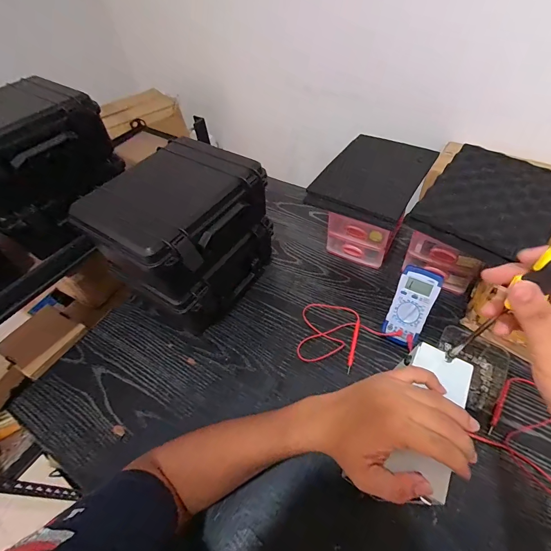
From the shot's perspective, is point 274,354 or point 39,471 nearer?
point 274,354

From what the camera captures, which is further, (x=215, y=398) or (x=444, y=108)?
(x=444, y=108)

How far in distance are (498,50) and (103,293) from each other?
1.50 meters

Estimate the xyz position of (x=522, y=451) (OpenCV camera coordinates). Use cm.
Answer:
(36.1, 25.7, 45.0)

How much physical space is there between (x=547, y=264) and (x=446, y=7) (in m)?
1.25

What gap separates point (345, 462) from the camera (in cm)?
30.5

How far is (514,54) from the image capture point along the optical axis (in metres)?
1.05

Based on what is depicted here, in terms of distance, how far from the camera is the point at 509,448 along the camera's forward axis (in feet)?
1.50

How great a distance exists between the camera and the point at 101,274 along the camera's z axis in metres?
0.86

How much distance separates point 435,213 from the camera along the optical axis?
1.754 ft

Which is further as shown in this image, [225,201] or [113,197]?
[113,197]

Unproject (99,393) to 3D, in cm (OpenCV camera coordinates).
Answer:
(-31.3, 21.0, 58.1)

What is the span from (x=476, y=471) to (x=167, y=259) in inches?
21.10

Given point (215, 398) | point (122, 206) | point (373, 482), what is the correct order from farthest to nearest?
point (122, 206) → point (215, 398) → point (373, 482)

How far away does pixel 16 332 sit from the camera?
0.84 m

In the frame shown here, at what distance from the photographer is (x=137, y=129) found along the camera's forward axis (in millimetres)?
993

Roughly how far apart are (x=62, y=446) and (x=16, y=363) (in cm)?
36.7

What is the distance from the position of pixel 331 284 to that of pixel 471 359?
291 mm

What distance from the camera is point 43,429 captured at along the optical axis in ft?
1.82

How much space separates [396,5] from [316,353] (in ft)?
3.99

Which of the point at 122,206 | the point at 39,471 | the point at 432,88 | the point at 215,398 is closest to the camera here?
the point at 215,398

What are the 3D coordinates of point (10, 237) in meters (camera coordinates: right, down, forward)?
(-0.504, -0.073, 0.624)

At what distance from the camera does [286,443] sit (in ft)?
1.14
